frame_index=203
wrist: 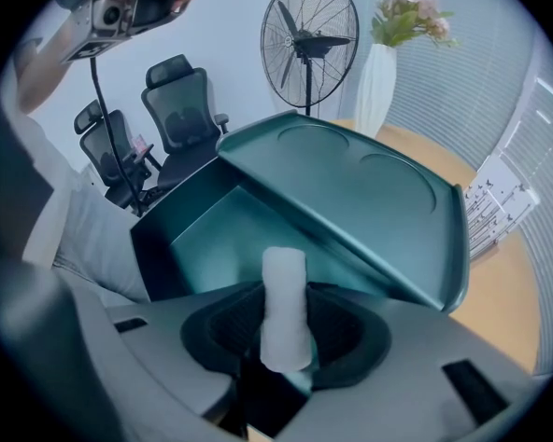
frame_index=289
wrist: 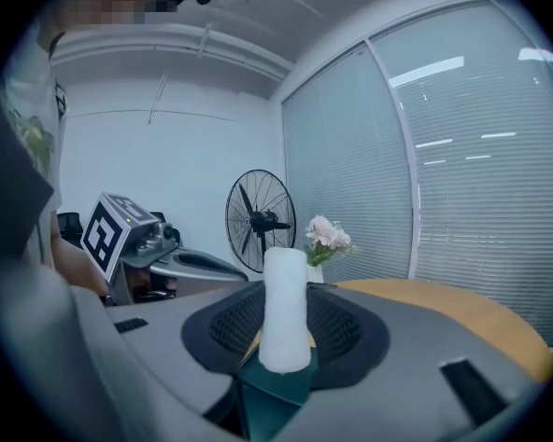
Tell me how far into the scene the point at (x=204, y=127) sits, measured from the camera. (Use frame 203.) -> That's 101.3 cm.
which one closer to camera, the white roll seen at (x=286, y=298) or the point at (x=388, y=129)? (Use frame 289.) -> The white roll seen at (x=286, y=298), I think.
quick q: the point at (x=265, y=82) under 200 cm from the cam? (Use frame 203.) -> yes
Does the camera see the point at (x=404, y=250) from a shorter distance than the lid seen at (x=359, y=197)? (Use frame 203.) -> yes
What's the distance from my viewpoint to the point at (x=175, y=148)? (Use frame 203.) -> Maybe 104.5 cm.
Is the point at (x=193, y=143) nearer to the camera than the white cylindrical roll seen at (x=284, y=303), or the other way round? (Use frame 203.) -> The white cylindrical roll seen at (x=284, y=303) is closest.
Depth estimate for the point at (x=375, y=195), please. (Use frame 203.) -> About 9.5 cm.
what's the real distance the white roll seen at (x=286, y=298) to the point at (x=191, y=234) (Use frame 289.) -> About 143.7 cm, straight-line.
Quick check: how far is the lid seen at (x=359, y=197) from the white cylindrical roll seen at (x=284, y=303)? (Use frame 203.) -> It's about 9.8 cm.
